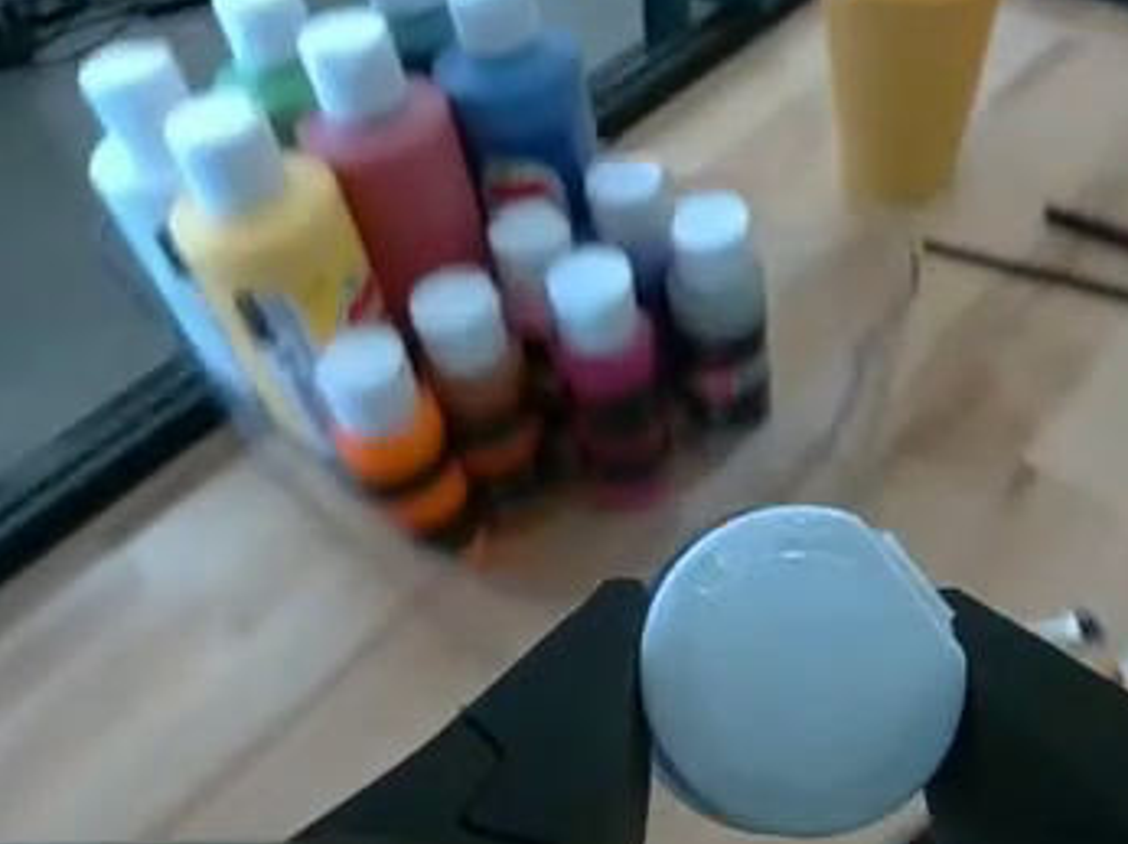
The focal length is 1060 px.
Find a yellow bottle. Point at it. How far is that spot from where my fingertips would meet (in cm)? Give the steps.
Where the fingertips would meet: at (783, 634), depth ≈ 11.0 cm
Yellow bottle: at (259, 223), depth ≈ 31.4 cm
Forward = object depth − fingertip depth = 31.4 − 11.0 = 20.4 cm
Right of the fingertips ≈ -13.7 cm
Down from the fingertips ≈ -8.7 cm
Distance = √(forward² + right² + down²) = √(20.4² + (-13.7)² + (-8.7)²) = 26.1 cm
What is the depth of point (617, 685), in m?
0.08
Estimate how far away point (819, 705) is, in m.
0.09
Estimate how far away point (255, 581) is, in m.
0.42
